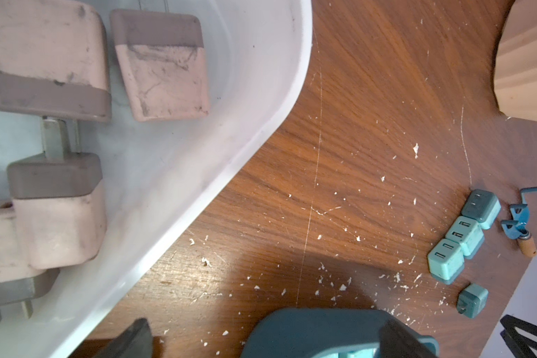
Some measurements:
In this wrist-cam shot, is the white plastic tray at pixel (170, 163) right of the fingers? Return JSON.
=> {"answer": false}
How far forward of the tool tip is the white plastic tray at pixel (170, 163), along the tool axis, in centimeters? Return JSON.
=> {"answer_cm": 8}
